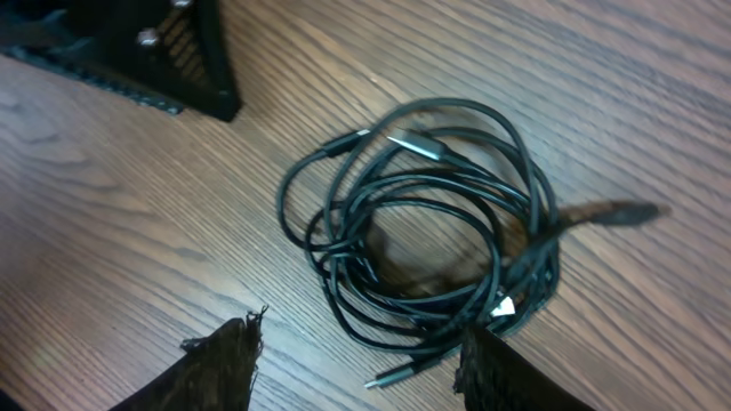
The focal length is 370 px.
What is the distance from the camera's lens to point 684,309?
0.20 metres

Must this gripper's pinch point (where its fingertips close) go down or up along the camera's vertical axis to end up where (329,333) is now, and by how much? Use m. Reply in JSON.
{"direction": "down", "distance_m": 0.051}

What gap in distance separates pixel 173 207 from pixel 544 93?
0.25m

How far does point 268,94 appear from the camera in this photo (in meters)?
0.24

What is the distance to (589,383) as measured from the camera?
21.7 centimetres

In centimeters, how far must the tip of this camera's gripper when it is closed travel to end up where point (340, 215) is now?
13.3

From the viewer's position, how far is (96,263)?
10.71 inches

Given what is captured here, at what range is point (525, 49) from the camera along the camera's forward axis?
207 mm

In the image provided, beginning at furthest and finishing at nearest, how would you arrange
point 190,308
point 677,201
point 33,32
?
point 190,308 → point 677,201 → point 33,32

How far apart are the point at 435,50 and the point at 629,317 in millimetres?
190

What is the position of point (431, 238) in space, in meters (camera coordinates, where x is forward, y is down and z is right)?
(0.226, 0.021, 0.042)

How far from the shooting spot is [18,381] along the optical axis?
0.30 m

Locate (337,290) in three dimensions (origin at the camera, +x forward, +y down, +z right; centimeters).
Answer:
(22.9, 5.3, -1.5)

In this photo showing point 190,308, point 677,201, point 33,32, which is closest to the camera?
point 33,32

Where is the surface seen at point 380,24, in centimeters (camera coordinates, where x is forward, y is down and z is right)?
(21.9, -10.7, 1.1)

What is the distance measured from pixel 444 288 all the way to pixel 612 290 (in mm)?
94

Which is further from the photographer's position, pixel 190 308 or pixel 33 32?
pixel 190 308

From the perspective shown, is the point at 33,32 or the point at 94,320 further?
the point at 94,320

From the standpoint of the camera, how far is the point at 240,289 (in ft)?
0.83

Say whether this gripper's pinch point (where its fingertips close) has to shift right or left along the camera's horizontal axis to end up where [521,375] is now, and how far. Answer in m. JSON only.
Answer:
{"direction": "right", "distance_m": 0.029}

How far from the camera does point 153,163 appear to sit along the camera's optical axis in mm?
255

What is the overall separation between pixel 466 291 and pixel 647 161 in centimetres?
12.2

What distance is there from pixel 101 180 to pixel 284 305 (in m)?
0.16

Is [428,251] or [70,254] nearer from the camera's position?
[428,251]

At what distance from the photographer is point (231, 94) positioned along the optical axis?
201 millimetres

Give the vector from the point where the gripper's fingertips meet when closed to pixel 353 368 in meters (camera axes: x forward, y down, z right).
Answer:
(0.148, 0.073, -0.005)

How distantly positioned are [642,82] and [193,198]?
0.28 m
